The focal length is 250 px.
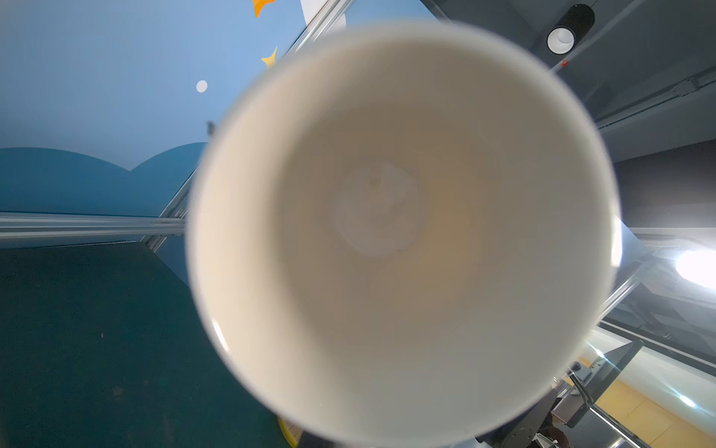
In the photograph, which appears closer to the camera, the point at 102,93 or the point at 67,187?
the point at 102,93

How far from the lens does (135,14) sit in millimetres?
341

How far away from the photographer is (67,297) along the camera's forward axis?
0.424 m

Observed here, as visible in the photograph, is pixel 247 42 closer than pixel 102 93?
No

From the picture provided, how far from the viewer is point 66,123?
36.3 centimetres

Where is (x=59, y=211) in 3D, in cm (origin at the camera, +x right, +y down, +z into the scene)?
(-51.9, -6.1, 44.2)

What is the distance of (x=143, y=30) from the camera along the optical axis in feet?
1.183

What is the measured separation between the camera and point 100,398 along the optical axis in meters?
0.360

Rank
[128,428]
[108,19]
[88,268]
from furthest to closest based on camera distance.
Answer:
[88,268]
[128,428]
[108,19]

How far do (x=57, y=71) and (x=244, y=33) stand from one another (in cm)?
29.9

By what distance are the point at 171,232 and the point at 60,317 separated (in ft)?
0.962

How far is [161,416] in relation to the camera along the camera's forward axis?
15.75 inches

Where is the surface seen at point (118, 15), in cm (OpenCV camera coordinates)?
(-30.5, -28.4, 32.9)

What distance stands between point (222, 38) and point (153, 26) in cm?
12.2

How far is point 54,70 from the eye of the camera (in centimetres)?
31.6

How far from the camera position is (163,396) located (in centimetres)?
42.4

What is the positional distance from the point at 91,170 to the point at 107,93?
14.1 centimetres

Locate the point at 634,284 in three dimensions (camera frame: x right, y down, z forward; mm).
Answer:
(741, 91, 654)

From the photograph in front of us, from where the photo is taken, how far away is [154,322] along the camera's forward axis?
0.514 meters

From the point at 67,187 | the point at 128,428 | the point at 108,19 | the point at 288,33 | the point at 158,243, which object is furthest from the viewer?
the point at 158,243

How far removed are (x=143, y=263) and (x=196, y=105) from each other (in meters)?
0.369

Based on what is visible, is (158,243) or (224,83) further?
(158,243)

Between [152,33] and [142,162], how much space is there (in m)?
0.235
